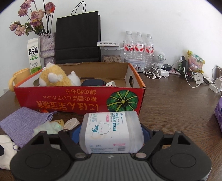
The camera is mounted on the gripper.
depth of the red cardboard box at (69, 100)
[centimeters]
19.1 centimeters
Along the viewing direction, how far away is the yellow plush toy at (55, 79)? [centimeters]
17.6 centimeters
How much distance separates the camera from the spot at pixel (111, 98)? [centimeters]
18.6 centimeters
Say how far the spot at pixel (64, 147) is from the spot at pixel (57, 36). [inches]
23.3 inches
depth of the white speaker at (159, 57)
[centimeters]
52.6 centimeters
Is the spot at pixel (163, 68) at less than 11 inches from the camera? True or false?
False
